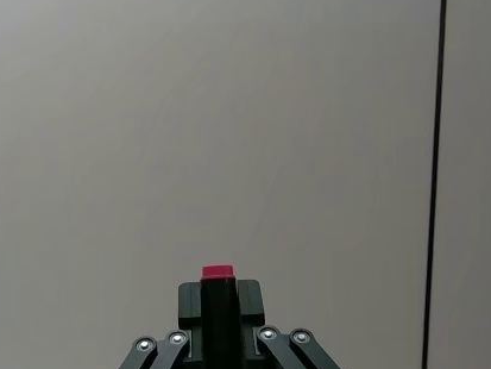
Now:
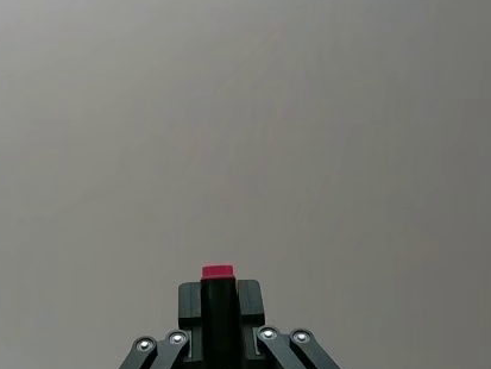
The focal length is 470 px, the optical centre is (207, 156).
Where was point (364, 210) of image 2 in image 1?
[301, 230]
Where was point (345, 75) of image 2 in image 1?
[284, 100]
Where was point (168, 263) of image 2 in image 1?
[119, 278]
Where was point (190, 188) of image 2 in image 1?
[139, 206]
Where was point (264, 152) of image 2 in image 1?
[208, 173]
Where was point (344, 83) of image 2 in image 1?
[283, 108]
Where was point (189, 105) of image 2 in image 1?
[136, 125]
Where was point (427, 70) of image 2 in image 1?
[360, 98]
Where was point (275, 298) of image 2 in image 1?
hidden
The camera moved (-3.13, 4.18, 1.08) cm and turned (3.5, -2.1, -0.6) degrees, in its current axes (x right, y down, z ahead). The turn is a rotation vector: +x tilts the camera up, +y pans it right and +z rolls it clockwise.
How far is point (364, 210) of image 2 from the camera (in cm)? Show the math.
Same point in image 1: (301, 230)
Lens distortion: small
Without the rotation = (301, 230) rotated by (-3.5, 2.1, 0.6) degrees = (319, 262)
Disparity in y = 262 - 210 = 52 px
Pixels from centre = 262 - 156 = 106 px
Depth = (focal length × move down - pixels from centre × move ahead) / disparity = (470 × 4.18 - 106 × 1.08) / 52 = (1964.6 - 114.48) / 52 = 1850.12 / 52 = 35.6 cm
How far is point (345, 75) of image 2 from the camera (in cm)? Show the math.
Same point in image 1: (284, 100)
Lens distortion: small
Without the rotation = (284, 100) rotated by (-3.5, 2.1, 0.6) degrees = (302, 130)
Disparity in y = 130 - 75 = 55 px
Pixels from centre = 130 - 156 = -26 px
Depth = (focal length × move down - pixels from centre × move ahead) / disparity = (470 × 4.18 - (-26) × 1.08) / 55 = (1964.6 - (-28.08)) / 55 = 1992.68 / 55 = 36.2 cm
